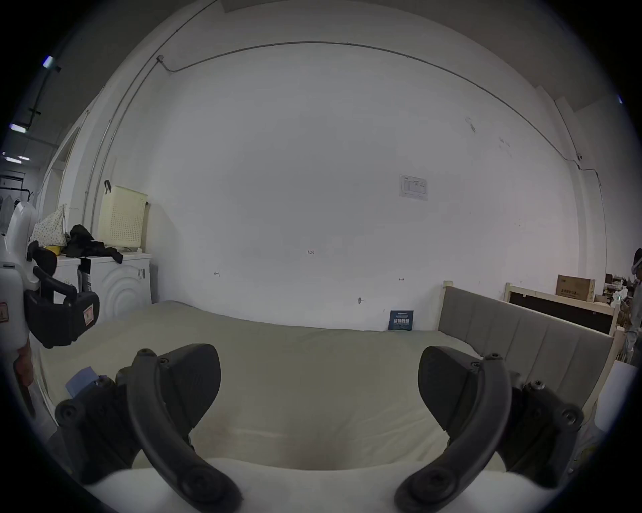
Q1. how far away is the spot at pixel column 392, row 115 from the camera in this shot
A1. 114.6 cm

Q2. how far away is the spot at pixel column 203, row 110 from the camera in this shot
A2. 116.4 cm

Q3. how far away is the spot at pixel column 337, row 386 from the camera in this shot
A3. 56.2 cm

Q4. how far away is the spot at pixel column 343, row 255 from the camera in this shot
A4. 117.4 cm

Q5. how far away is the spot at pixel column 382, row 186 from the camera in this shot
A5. 116.6 cm

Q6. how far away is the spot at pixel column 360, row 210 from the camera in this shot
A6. 117.0 cm

